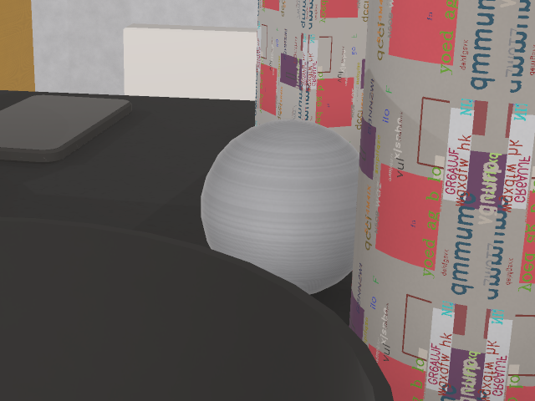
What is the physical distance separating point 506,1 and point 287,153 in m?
0.12

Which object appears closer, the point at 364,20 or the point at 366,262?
the point at 366,262

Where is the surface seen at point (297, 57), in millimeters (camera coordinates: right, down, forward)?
(17, -85, 541)

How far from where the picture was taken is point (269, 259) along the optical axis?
320 mm

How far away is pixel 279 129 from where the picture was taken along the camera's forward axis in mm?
330

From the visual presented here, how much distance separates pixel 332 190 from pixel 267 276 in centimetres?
12.5

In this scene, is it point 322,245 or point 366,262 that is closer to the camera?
point 366,262

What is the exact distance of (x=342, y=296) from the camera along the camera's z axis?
1.157ft

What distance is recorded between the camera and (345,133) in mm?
555

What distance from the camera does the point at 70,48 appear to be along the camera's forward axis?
3.91 metres

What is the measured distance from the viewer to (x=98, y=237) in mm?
222

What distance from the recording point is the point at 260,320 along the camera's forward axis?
196mm

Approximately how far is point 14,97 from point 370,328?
51.0 cm

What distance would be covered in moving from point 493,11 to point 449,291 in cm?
7.3

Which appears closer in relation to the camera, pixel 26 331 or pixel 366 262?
pixel 26 331

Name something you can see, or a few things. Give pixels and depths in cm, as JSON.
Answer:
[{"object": "ball", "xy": [285, 202], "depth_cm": 31.4}]

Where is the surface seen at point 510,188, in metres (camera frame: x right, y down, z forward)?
(0.060, -0.003, 0.228)

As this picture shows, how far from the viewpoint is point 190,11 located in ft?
12.35
